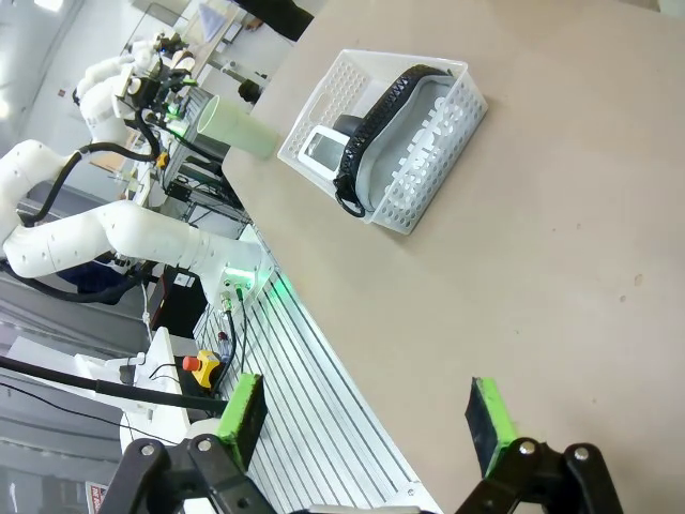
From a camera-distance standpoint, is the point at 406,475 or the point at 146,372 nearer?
the point at 406,475

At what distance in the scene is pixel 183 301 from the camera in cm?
204.3

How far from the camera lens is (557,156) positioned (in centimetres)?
35.3

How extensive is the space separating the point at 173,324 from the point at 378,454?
1.842 metres

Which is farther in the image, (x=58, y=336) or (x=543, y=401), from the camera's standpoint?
(x=58, y=336)

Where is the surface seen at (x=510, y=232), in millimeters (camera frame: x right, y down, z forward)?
(171, -32, 375)

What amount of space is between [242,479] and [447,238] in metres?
0.388

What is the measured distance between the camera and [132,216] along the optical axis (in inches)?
30.38

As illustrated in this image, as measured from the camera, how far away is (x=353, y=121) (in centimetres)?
55.6

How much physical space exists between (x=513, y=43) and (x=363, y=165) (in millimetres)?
276

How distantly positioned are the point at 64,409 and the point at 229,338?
225.2 centimetres

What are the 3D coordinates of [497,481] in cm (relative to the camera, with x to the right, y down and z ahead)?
(3.9, 5.6, 8.4)

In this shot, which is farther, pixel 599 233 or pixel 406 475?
pixel 406 475

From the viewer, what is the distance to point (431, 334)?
41.1cm

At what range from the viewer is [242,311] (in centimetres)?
96.1

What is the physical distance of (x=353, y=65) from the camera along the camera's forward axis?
600 mm

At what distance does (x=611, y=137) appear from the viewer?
310mm

